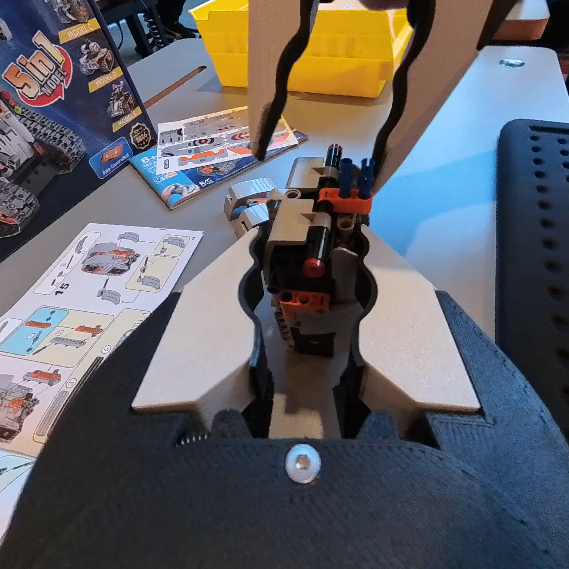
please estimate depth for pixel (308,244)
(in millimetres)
Depth: 112 millimetres.

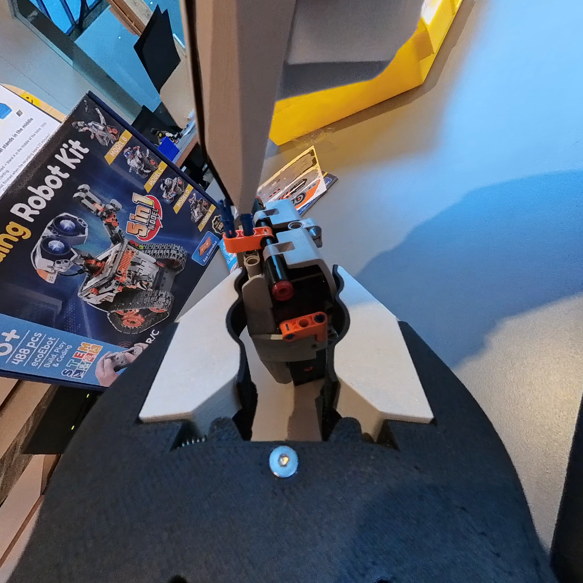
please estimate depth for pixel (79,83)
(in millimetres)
Depth: 3288 millimetres.

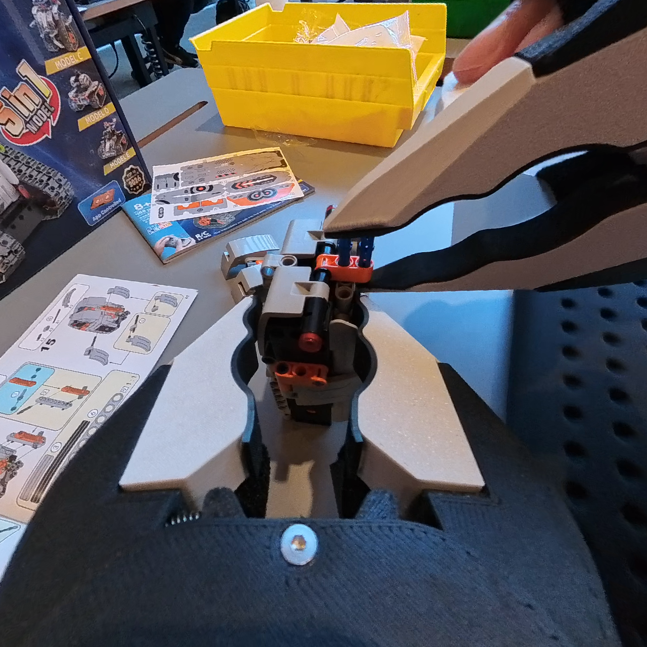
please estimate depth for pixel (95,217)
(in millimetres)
Depth: 323 millimetres.

